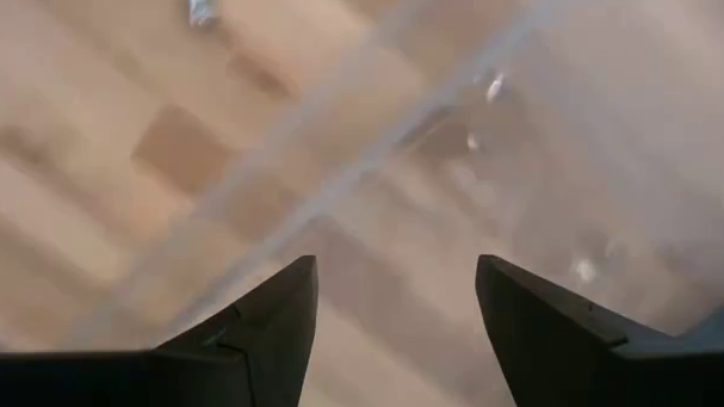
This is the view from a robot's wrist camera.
How far is pixel x=29, y=296 from pixel x=96, y=290, in inches? -> 1.8 inches
Determine whether pixel x=96, y=290 or pixel x=197, y=109 is closer to the camera. -> pixel x=197, y=109
I want to know how far pixel x=245, y=74 is from the camera. Use inches. -> 7.5 inches
Which one is deeper in the image, pixel x=674, y=162 or pixel x=29, y=296? -> pixel x=29, y=296
How far is it from pixel x=599, y=236 over to pixel x=674, y=162, in inches? -> 2.0 inches
Depth reading at pixel x=528, y=167, in inches? -> 7.8 inches
